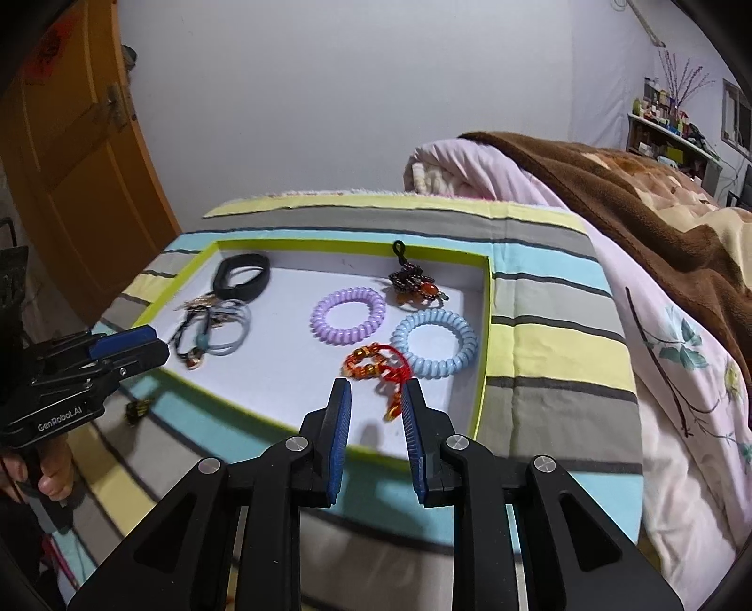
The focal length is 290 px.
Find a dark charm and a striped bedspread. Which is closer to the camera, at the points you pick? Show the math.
Dark charm: at (411, 285), depth ~ 20.4 cm
Striped bedspread: at (560, 385), depth ~ 14.8 cm
Depths: 14.8 < 20.4
Closer to the camera: striped bedspread
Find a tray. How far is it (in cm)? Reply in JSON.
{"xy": [280, 376], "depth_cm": 18.4}
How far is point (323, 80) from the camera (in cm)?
86.1
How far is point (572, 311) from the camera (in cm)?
18.5
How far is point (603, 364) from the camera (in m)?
0.15
